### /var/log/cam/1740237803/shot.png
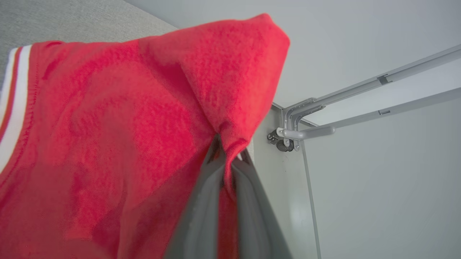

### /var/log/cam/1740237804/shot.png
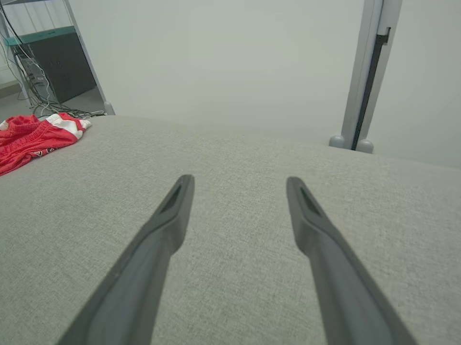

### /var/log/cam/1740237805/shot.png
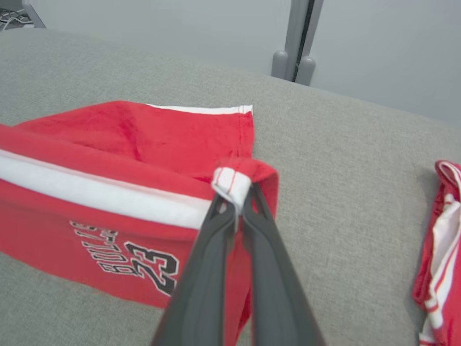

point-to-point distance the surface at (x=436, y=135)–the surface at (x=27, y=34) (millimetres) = 732
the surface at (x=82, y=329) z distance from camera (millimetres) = 195
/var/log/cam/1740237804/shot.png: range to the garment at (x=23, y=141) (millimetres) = 427
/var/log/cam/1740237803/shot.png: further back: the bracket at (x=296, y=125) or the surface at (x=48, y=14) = bracket at (x=296, y=125)
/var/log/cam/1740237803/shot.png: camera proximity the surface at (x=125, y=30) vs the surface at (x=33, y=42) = surface at (x=33, y=42)
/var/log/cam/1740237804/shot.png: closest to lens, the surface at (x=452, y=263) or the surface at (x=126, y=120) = surface at (x=452, y=263)
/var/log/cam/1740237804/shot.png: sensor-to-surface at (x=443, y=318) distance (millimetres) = 151
